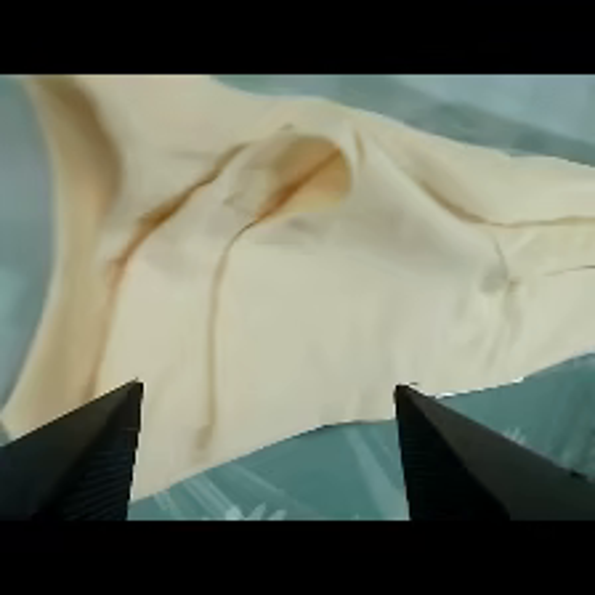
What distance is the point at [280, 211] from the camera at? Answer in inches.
11.2

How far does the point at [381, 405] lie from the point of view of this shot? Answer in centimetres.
40.7

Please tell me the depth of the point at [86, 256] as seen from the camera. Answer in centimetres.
22.8

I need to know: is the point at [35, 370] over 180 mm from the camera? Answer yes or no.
yes

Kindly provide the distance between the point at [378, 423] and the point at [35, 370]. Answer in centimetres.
24.3

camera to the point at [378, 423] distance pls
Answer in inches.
16.3

